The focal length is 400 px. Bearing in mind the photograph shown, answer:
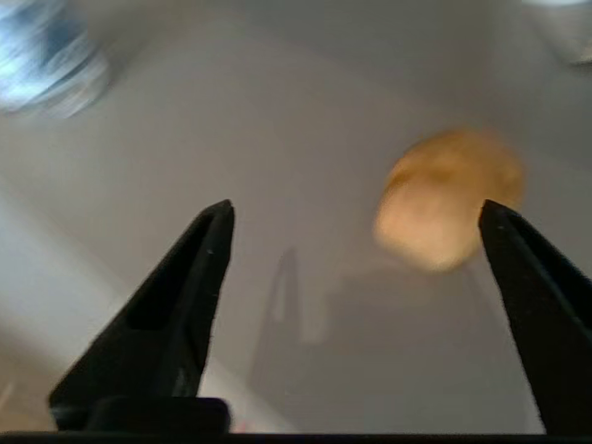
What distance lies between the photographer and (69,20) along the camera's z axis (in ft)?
0.923

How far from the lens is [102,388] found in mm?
66

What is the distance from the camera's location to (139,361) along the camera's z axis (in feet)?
0.234

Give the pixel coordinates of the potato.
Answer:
[444, 198]

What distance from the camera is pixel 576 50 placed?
11.16 inches

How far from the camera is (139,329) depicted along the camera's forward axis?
0.272 ft
